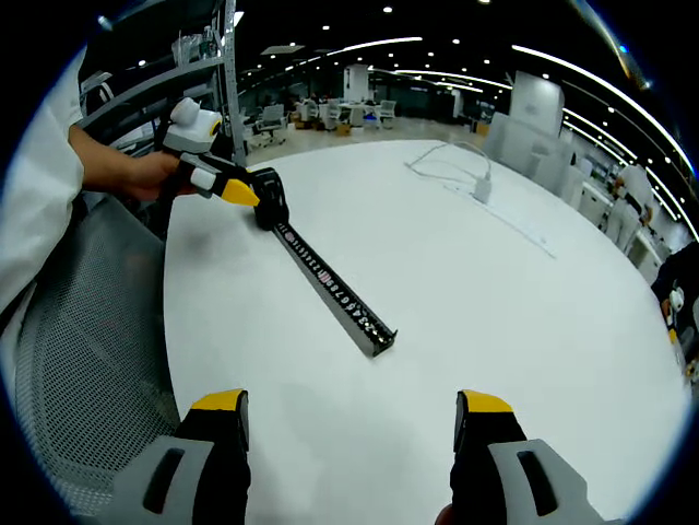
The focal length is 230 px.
camera range to the spot at column 312, row 198:
0.393 meters
far object the spot at column 410, row 415 vs the spot at column 269, row 98:
the spot at column 269, row 98
the spot at column 452, row 292 → the spot at column 523, row 326 length:
0.103 meters
the spot at column 252, row 288 observed depth:
0.245 meters
further back: the spot at column 297, row 126 or the spot at column 523, row 326:
the spot at column 297, row 126
